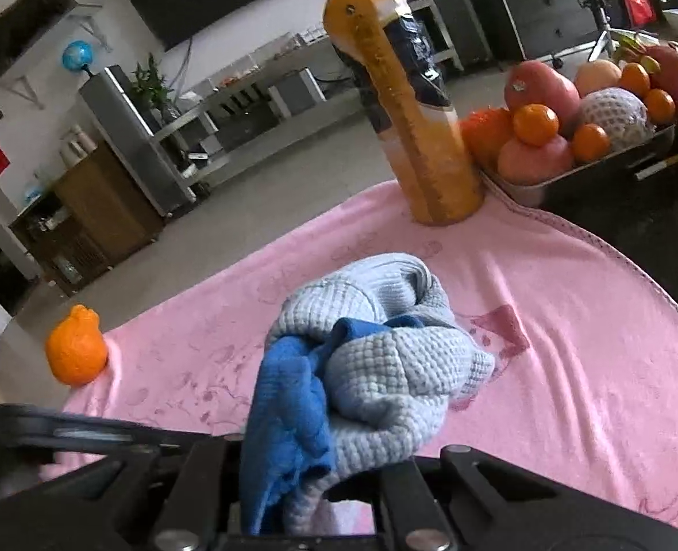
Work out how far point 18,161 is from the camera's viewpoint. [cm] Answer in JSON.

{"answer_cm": 207.3}

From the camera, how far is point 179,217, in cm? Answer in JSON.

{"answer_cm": 228.9}

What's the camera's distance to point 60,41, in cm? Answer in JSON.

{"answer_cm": 174.0}

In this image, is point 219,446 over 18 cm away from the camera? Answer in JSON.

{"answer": false}

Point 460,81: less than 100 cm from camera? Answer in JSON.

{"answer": false}

